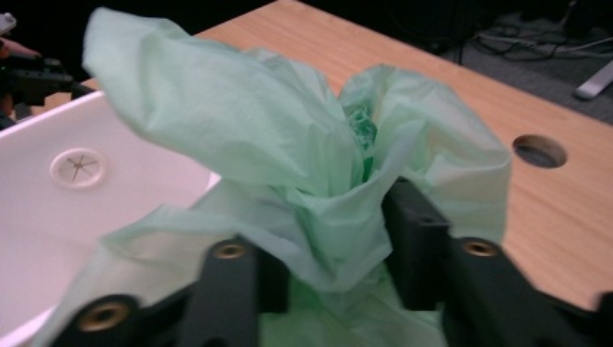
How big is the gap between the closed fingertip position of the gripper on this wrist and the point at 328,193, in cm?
2.6

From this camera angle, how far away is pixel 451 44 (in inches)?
61.29

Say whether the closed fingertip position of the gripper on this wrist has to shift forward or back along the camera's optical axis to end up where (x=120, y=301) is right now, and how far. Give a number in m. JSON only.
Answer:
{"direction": "back", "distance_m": 0.056}

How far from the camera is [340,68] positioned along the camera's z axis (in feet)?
1.49

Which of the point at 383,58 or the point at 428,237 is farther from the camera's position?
the point at 383,58

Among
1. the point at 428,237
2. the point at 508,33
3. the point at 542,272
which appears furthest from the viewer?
the point at 508,33

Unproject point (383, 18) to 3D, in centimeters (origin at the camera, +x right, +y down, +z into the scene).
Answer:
(36.9, -73.7, 148.5)

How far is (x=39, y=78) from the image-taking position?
32.5 centimetres

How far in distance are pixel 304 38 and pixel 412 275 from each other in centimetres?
51.5

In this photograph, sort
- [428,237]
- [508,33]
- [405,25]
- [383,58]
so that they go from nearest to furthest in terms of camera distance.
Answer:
1. [428,237]
2. [383,58]
3. [405,25]
4. [508,33]

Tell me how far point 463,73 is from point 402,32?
126.0 centimetres

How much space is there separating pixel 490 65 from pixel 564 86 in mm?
316

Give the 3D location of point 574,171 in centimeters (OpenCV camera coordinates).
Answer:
(26.3, -0.2, 30.6)

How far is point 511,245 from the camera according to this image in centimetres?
26.4

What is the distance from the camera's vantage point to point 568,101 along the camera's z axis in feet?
4.35

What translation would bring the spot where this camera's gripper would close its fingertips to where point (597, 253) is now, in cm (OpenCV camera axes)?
(22.6, 5.8, 13.9)

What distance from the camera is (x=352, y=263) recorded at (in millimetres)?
82

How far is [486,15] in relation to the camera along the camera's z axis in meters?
1.64

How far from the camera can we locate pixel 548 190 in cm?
29.5

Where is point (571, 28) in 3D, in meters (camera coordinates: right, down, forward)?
(1.382, -0.755, 1.625)

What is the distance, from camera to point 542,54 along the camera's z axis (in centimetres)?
155.5

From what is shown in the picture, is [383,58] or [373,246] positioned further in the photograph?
[383,58]

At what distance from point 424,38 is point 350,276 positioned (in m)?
1.70

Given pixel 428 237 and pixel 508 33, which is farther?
pixel 508 33

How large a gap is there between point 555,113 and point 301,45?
359 mm

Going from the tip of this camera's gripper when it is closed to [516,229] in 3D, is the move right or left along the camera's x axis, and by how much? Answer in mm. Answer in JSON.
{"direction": "right", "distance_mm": 175}

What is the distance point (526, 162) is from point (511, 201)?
0.191 feet
